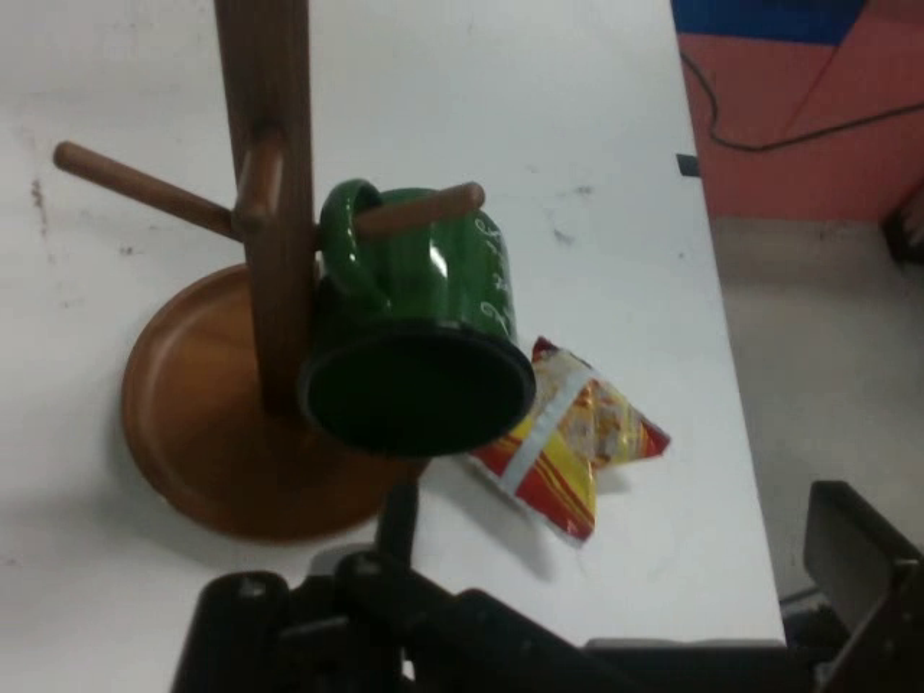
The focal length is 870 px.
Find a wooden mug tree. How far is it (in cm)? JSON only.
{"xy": [217, 432], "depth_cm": 40.5}
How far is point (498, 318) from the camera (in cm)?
32.7
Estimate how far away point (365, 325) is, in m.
0.31
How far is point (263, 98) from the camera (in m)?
0.24
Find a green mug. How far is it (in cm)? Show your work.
Location: (415, 371)
Edges: (315, 310), (514, 335)
Size in pixels = sqrt((514 - 315)**2 + (335 - 310)**2) = 201 px
Real size ~ 7.6 cm
Depth = focal length * real size / size in pixels = 870 * 7.6 / 201 = 32.9 cm
